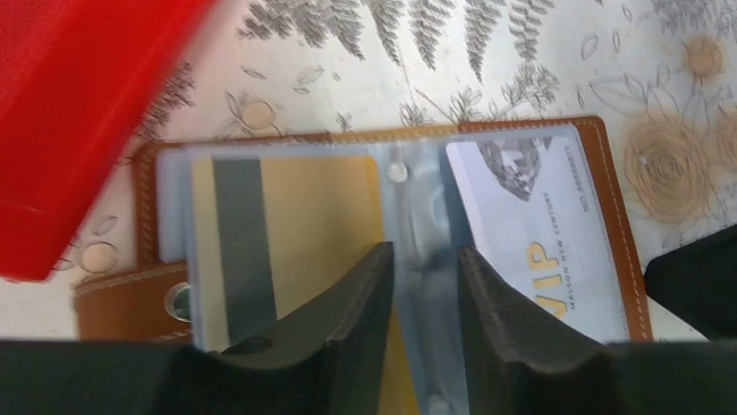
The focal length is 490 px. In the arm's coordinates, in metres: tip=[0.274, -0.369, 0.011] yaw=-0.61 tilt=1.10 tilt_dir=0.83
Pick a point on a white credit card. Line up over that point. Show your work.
White credit card: pixel (528, 197)
Spot straight below the gripper: (421, 257)
Offset right in the image ≈ 0.036 m
Offset up in the image ≈ 0.020 m
Image right, in the arm's axes = (cos(yaw), sin(yaw)) = (cos(-0.61), sin(-0.61)) = (0.820, -0.573)
Image up, in the arm's axes = (-sin(yaw), cos(yaw)) = (0.573, 0.820)
Move = offset right × image right + offset up × image up = 0.036 × (0.820, -0.573) + 0.020 × (0.573, 0.820) = (0.041, -0.004) m
Target = tip + move = (0.274, -0.369) + (0.041, -0.004) = (0.315, -0.373) m
Distance to move = √(0.041² + (-0.004)²) = 0.041 m
Lined up to begin with (within 0.02 m)? 0.041 ≥ 0.02, so no
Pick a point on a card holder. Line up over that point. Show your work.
Card holder: pixel (405, 146)
Spot straight below the gripper: (421, 257)
Offset right in the image ≈ -0.005 m
Offset up in the image ≈ 0.037 m
Image right, in the arm's axes = (cos(yaw), sin(yaw)) = (cos(-0.61), sin(-0.61)) = (0.820, -0.573)
Image up, in the arm's axes = (-sin(yaw), cos(yaw)) = (0.573, 0.820)
Move = offset right × image right + offset up × image up = -0.005 × (0.820, -0.573) + 0.037 × (0.573, 0.820) = (0.017, 0.033) m
Target = tip + move = (0.274, -0.369) + (0.017, 0.033) = (0.291, -0.336) m
Distance to move = √(0.017² + 0.033²) = 0.037 m
Lined up to begin with (within 0.02 m)? 0.037 ≥ 0.02, so no
